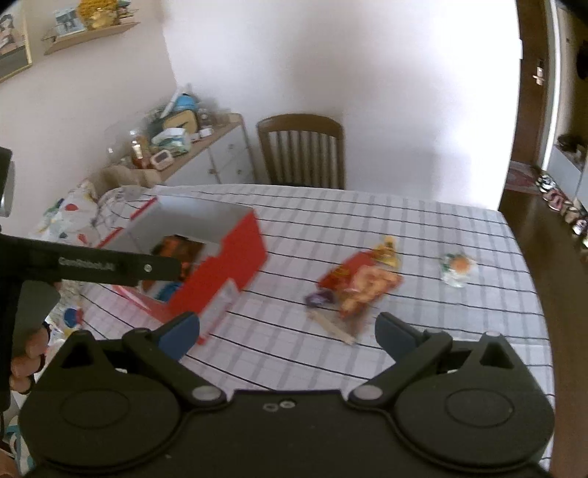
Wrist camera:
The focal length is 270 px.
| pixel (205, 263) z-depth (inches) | 13.7 |
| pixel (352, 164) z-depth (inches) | 46.8 |
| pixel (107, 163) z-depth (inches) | 35.3 |
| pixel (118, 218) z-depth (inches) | 28.1 |
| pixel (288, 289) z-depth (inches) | 16.8 |
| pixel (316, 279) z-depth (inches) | 17.0 |
